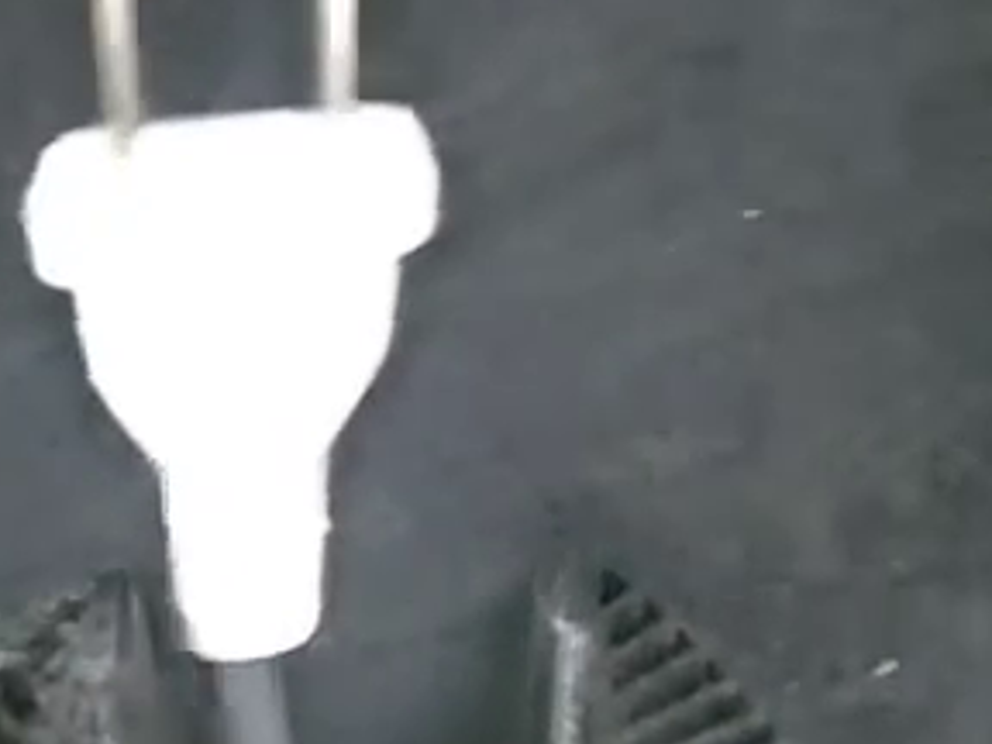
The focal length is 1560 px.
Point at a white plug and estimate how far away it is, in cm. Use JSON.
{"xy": [222, 249], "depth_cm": 10.3}
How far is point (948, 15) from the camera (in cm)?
10.4
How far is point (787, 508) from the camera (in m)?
0.120
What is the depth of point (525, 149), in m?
0.107
